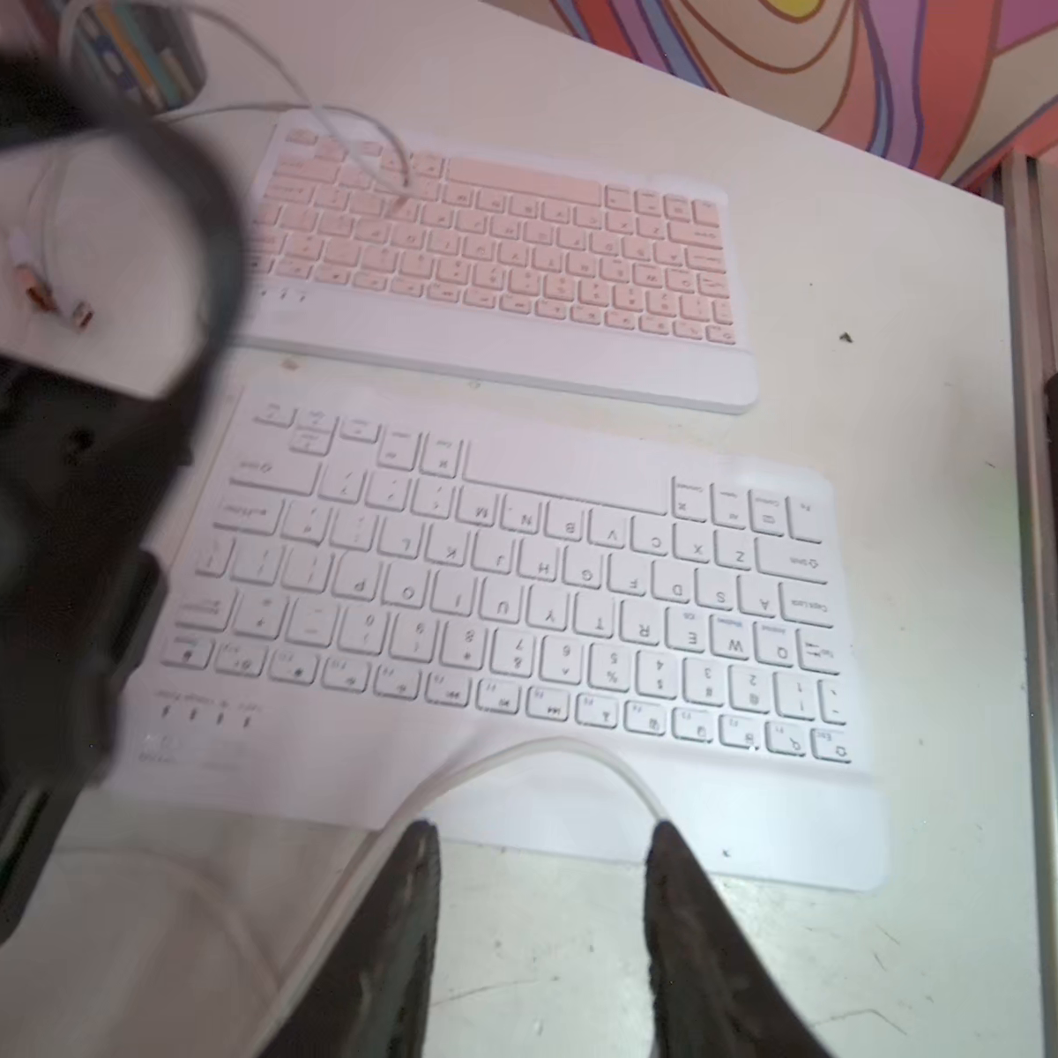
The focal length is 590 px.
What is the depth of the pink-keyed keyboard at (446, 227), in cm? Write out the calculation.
Real size ~ 23.6 cm
Opposite edges: (260, 197), (727, 274)
Size in the image = sqrt((727 - 260)**2 + (274 - 197)**2) = 473 px
Distance from the camera = focal length * real size / size in the image = 590 * 23.6 / 473 = 29.4 cm
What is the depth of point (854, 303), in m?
0.32
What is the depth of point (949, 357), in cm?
30.9
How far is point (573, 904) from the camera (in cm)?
17.6
